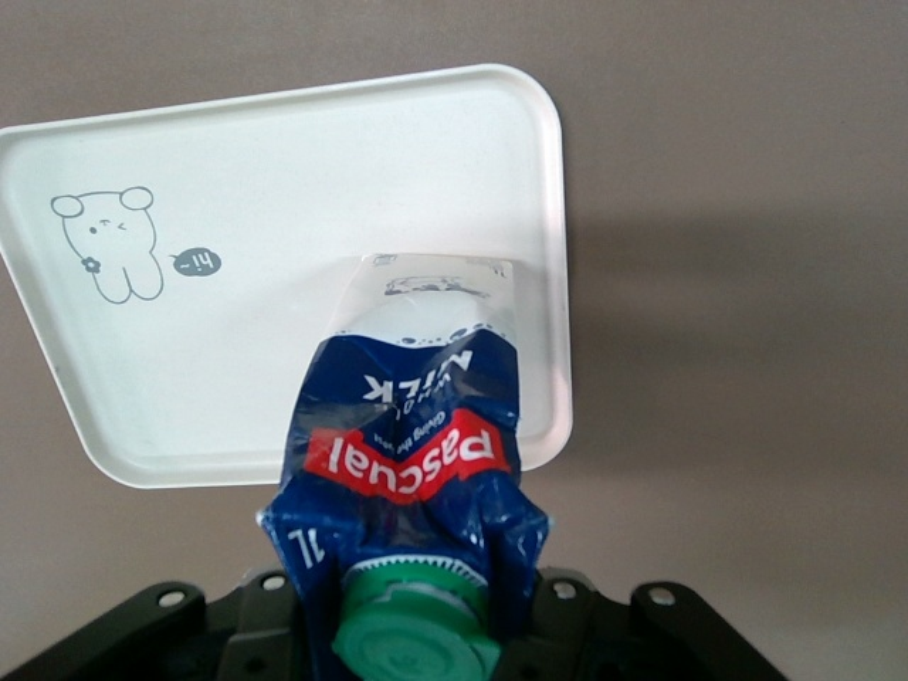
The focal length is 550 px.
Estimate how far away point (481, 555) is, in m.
0.112
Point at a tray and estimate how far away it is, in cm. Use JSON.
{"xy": [234, 212], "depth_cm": 29.6}
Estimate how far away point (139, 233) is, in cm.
30.5
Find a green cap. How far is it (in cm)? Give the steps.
Pixel: (412, 616)
Endpoints: (342, 622), (484, 622)
Size in the image = 484 - 342 = 142 px
Actual size ≈ 2.8 cm
Distance from the camera = focal length × actual size / size in the image = 550 × 2.8 / 142 = 10.8 cm
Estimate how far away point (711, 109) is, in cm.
26.0
